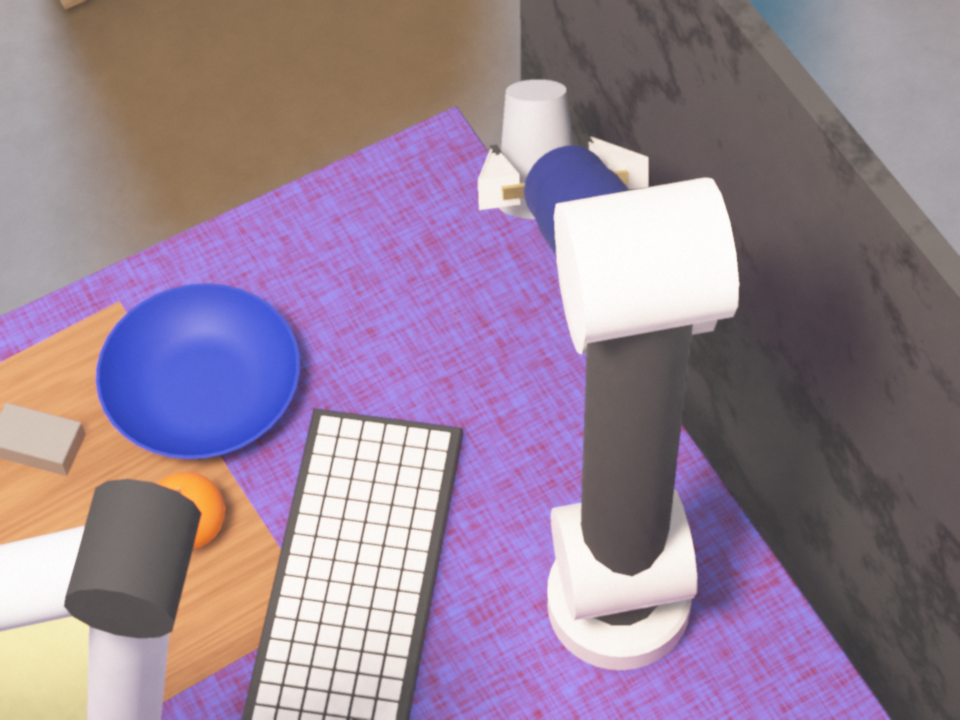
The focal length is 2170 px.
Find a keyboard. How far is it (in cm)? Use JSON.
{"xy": [355, 570], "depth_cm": 177.9}
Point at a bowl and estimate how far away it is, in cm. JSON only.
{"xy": [197, 371], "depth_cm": 189.0}
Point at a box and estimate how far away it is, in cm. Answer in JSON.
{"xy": [39, 439], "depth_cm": 183.6}
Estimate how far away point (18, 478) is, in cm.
184.4
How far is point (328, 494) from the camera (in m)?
1.812
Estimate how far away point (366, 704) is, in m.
1.715
